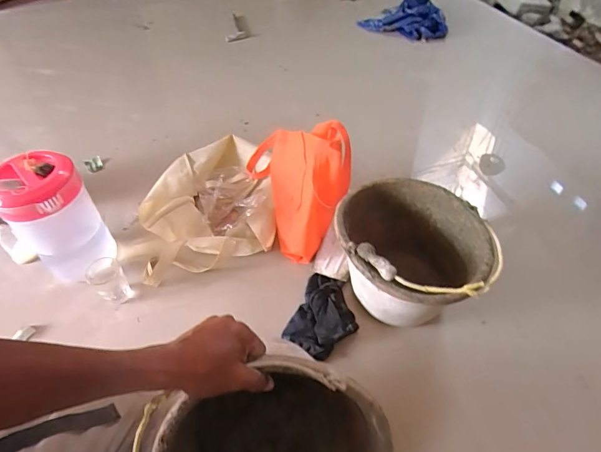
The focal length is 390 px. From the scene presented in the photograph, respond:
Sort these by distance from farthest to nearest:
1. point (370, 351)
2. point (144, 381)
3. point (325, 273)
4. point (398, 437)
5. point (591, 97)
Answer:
point (591, 97), point (325, 273), point (370, 351), point (398, 437), point (144, 381)

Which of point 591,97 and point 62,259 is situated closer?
point 62,259

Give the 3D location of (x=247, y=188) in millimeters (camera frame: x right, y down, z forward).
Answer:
(-140, -98, 1018)

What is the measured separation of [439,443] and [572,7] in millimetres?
2036

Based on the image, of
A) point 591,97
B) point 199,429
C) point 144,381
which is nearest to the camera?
point 144,381

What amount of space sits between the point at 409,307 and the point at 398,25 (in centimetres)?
145.8

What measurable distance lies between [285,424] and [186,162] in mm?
707

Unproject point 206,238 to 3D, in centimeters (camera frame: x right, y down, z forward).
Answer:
(-21.3, 2.9, 87.9)

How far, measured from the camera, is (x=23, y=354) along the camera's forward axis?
35.3 centimetres

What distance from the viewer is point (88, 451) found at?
1.550ft

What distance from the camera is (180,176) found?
99.8 centimetres

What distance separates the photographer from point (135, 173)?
1139 millimetres

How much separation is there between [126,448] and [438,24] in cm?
175.9

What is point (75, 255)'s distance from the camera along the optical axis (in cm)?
87.6

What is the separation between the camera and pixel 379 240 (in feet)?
2.896

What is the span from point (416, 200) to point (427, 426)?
0.420 meters

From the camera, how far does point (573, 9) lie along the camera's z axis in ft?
5.828

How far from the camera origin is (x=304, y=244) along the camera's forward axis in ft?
2.806

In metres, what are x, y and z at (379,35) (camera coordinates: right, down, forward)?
(0.345, -0.827, 1.683)

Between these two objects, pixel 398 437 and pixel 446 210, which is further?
pixel 446 210

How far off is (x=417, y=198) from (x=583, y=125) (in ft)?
6.097

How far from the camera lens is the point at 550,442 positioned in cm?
66.7

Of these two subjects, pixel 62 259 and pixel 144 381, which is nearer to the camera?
pixel 144 381
